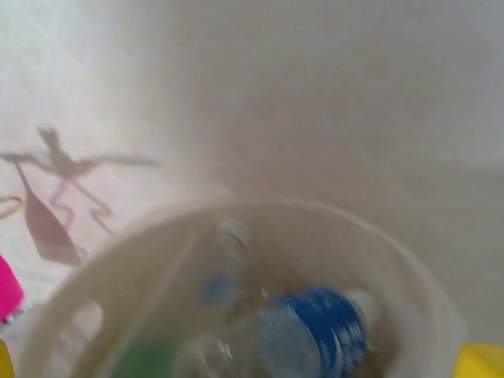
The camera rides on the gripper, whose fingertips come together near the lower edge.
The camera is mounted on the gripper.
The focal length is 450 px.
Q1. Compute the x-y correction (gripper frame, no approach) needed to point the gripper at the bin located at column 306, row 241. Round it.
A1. right 0.06m; down 0.13m

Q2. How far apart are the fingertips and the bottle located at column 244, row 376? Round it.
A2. ~0.19m

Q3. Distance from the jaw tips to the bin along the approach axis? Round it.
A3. ~0.26m

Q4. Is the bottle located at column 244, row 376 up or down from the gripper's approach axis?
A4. down

